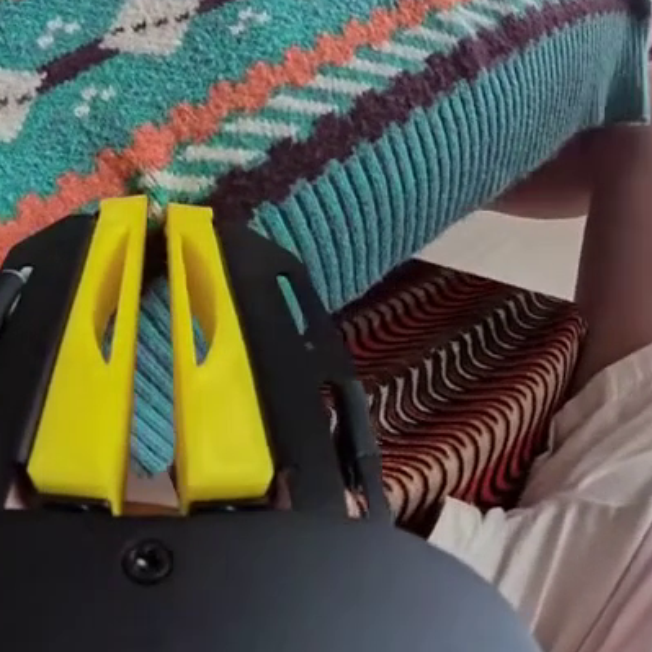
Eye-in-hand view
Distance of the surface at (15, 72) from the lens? about 0.131 m
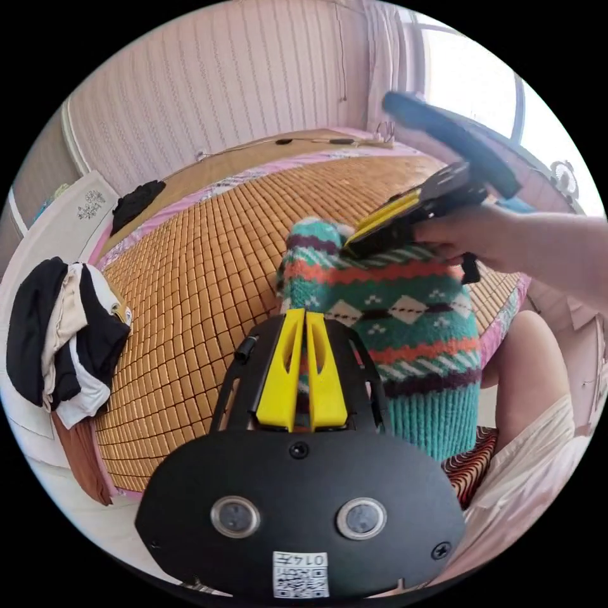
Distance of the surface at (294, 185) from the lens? about 0.546 m
